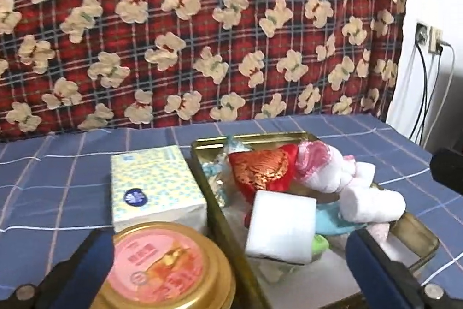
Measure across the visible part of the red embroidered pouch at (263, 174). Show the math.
Actual size ≈ 6.9 cm
Edge pixels: (234, 179), (296, 169)
Size in pixels = √((296 − 234)² + (179 − 169)²) = 63 px
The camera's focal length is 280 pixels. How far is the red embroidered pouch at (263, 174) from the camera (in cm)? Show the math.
Distance from the camera = focal length × actual size ÷ size in pixels = 280 × 6.9 ÷ 63 = 30.7 cm
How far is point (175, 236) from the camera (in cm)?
22.3
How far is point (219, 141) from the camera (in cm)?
40.3
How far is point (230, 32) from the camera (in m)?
0.52
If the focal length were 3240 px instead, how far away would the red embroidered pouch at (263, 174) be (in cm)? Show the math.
Distance from the camera = focal length × actual size ÷ size in pixels = 3240 × 6.9 ÷ 63 = 354.9 cm
